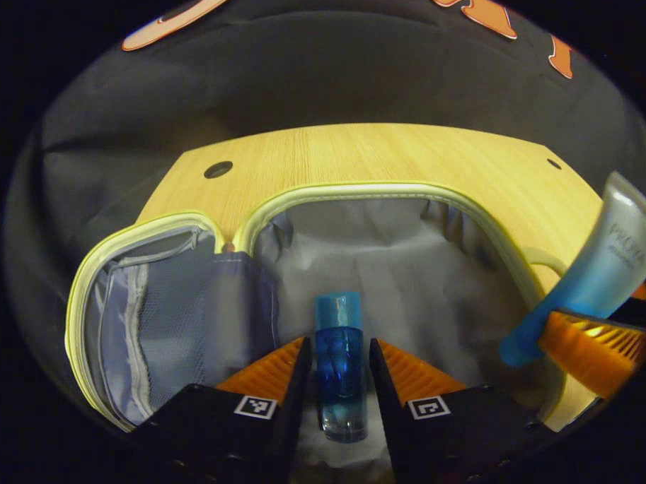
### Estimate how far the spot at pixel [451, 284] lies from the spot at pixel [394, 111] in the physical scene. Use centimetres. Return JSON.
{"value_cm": 44.0}

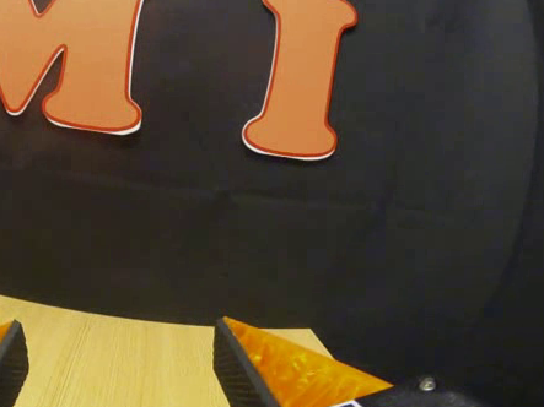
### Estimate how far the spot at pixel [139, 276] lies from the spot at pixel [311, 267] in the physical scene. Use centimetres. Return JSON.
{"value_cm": 30.1}

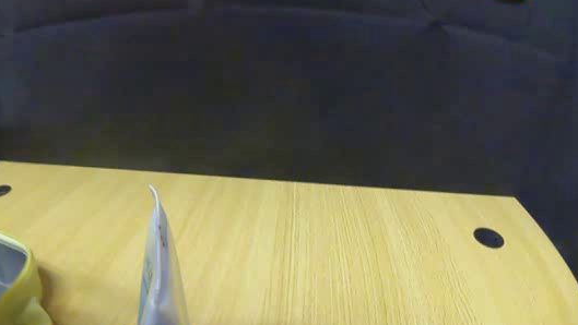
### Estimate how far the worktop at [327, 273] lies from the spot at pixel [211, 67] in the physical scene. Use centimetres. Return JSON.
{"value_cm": 33.9}

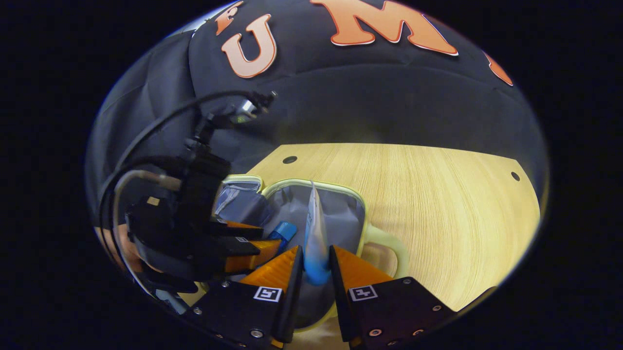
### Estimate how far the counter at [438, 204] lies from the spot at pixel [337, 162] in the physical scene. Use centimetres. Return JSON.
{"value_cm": 32.4}

